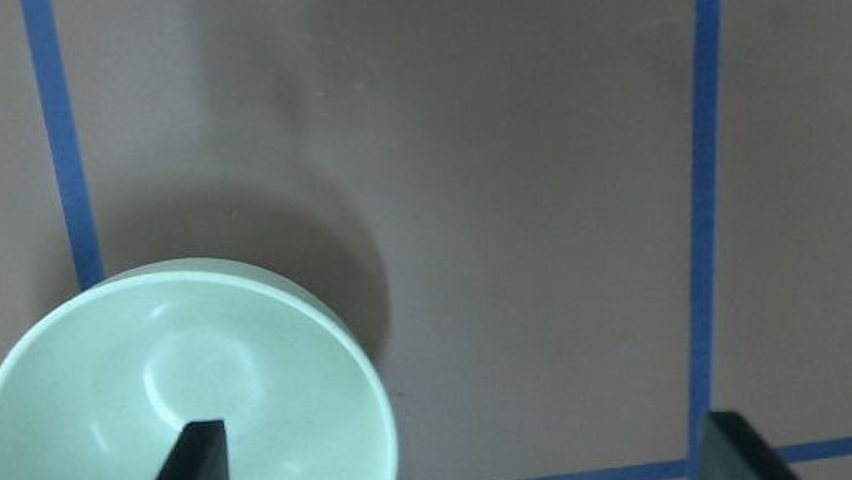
(1) What direction, left or right, puts the gripper in line with the green bowl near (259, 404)?
Solution: Left.
(2) if the hand moves 9 inches straight ahead, does it still fall short of the green bowl
Solution: No.
